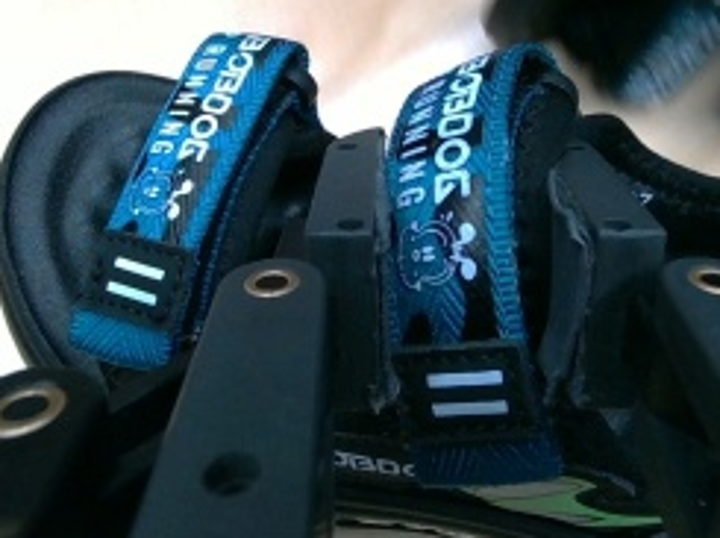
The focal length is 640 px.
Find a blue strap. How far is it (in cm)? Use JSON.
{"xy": [236, 92], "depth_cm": 10.4}
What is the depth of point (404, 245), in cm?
8.5
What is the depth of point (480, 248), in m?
0.081
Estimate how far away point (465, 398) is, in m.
0.080
